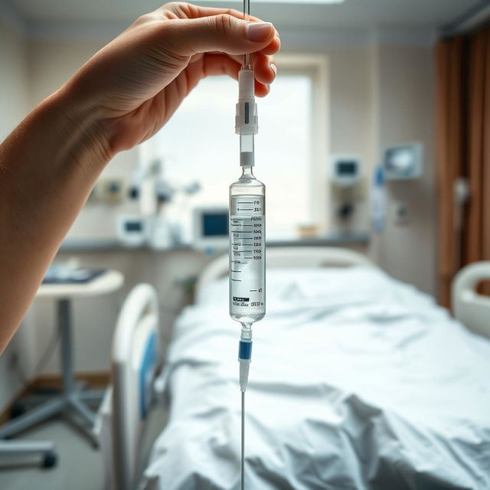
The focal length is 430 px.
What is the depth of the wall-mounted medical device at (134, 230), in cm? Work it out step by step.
Endpoints: (132, 215), (132, 246)
Actual size ≈ 20.2 cm
Size in the image = 246 - 215 = 31 px
Depth = focal length · actual size / size in the image = 430 · 20.2 / 31 = 280.2 cm
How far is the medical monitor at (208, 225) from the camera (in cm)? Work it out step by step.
Endpoints: (211, 207), (211, 249)
Actual size ≈ 26.4 cm
Size in the image = 249 - 207 = 42 px
Depth = focal length · actual size / size in the image = 430 · 26.4 / 42 = 270.3 cm
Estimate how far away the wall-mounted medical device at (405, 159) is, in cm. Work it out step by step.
Endpoints: (382, 161), (423, 161)
Actual size ≈ 26.5 cm
Size in the image = 423 - 382 = 41 px
Depth = focal length · actual size / size in the image = 430 · 26.5 / 41 = 277.9 cm
